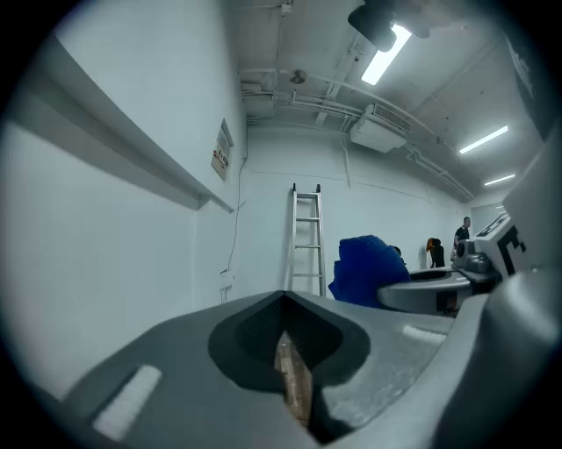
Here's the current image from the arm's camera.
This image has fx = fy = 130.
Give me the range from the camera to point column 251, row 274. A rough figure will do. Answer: 6 feet
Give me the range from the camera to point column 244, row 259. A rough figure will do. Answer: 6 feet
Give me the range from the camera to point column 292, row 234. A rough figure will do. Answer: 5 feet
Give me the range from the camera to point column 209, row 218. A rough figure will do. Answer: 4 feet
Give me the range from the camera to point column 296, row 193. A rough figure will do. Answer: 6 feet
